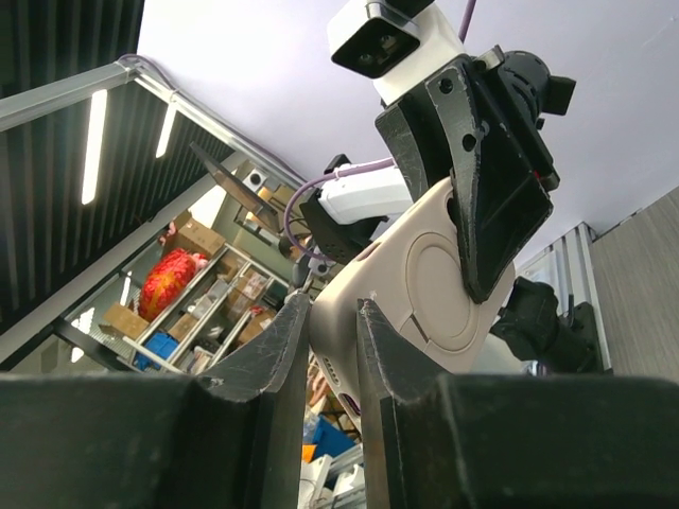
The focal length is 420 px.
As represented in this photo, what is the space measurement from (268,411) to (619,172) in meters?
0.820

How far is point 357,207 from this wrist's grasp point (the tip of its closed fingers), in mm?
350

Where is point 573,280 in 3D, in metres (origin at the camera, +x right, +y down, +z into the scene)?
(0.388, 0.044, 0.690)

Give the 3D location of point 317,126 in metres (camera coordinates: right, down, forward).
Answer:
(-0.047, -0.256, 0.835)

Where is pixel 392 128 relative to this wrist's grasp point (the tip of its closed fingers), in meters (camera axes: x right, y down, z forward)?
(0.033, -0.094, 0.101)

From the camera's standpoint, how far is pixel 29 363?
3500 millimetres

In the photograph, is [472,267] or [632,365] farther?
[632,365]

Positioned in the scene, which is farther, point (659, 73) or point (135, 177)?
point (135, 177)

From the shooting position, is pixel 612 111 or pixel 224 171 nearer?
pixel 612 111

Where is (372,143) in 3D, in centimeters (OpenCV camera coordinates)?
(6.2, -21.7, 81.7)

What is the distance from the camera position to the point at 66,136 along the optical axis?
9.198ft

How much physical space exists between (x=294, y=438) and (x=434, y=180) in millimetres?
192

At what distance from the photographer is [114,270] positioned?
3994mm

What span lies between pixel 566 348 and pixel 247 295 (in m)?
3.927

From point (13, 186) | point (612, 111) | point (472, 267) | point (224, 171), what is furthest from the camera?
point (13, 186)

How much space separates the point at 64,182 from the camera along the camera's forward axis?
303.8 cm

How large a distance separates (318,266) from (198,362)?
3.170m

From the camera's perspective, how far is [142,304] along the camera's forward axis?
3.870m

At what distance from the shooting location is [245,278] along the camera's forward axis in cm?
433.1

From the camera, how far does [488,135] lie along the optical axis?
227mm

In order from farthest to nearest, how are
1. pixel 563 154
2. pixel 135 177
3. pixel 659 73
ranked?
pixel 135 177 > pixel 563 154 > pixel 659 73

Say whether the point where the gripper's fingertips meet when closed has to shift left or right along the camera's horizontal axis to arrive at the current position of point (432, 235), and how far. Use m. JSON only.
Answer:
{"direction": "right", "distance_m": 0.046}

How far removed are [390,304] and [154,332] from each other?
4.004 meters

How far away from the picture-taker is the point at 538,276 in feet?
2.592

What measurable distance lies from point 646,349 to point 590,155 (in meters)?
0.353

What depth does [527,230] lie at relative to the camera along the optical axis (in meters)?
0.231

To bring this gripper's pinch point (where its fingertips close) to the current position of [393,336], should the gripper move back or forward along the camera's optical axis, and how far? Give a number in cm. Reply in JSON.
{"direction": "back", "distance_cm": 4.8}
